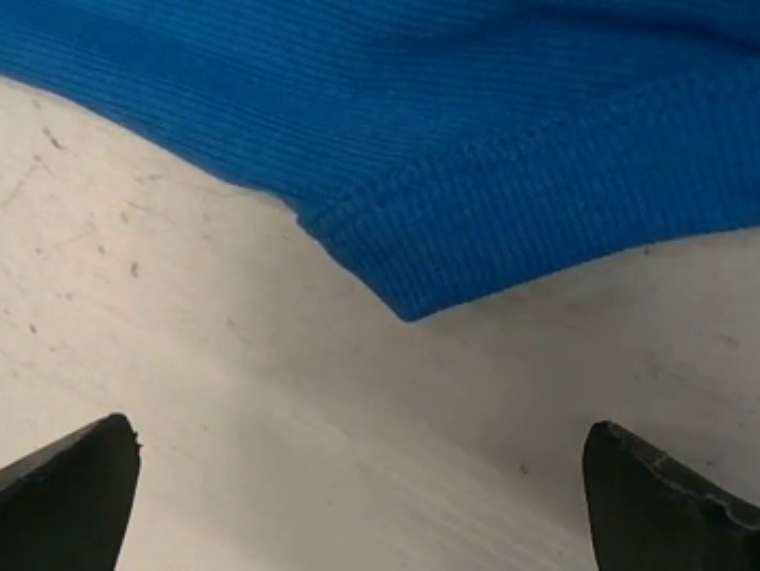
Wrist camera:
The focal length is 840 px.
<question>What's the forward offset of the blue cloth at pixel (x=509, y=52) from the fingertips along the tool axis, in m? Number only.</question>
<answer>0.034</answer>
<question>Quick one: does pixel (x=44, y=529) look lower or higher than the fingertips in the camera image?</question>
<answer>lower</answer>
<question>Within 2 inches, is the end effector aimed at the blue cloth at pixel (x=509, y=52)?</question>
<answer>nope</answer>
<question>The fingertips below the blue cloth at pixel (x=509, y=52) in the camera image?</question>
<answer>yep</answer>
